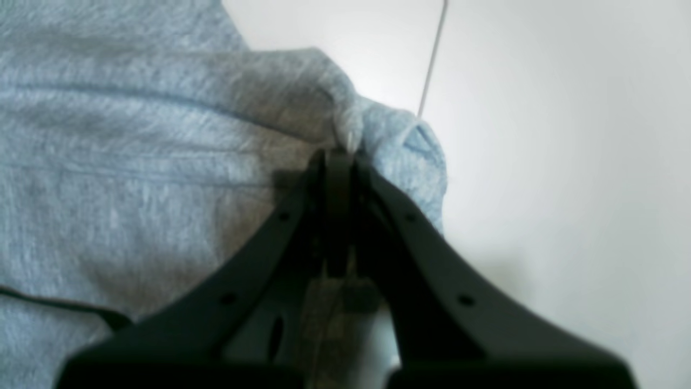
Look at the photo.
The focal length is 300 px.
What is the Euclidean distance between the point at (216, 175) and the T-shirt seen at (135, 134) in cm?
3.5 cm.
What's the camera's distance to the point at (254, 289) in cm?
5.9 cm.
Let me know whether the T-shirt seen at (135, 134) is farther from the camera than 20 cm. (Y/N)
N.
